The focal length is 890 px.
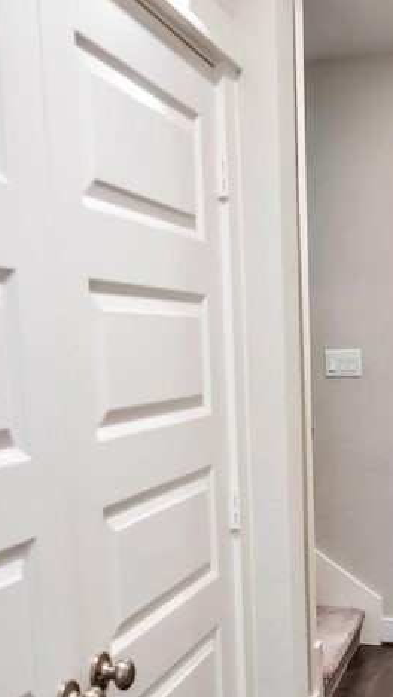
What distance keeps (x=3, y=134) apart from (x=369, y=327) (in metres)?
3.01

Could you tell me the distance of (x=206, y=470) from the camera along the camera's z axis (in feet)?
5.96

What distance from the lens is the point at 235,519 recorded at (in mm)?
1936

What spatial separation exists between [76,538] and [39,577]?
12 cm

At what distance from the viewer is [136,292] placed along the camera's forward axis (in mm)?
1526

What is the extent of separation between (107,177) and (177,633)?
811 millimetres

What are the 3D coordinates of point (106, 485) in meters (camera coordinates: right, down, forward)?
(-0.14, 0.21, 1.36)

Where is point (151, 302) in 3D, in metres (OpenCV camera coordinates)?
(-0.08, -0.07, 1.59)

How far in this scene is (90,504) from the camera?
131cm

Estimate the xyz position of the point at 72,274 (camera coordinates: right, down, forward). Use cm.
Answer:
(-17, -10, 130)

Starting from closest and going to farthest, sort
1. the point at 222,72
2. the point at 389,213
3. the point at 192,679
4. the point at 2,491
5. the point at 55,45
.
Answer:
the point at 2,491 → the point at 55,45 → the point at 192,679 → the point at 222,72 → the point at 389,213

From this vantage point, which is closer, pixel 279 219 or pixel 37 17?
pixel 37 17

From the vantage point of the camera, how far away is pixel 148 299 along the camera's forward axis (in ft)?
5.18

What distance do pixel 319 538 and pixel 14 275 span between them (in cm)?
321

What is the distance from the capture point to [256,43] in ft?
6.64

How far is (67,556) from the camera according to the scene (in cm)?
123

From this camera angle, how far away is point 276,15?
2029 mm

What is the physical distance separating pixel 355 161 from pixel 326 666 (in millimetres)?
2162

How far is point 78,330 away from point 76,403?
10 cm

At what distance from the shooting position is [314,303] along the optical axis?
410 cm

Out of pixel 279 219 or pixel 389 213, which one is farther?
pixel 389 213

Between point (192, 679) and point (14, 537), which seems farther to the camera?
point (192, 679)

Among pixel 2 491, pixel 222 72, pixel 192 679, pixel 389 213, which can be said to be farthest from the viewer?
pixel 389 213
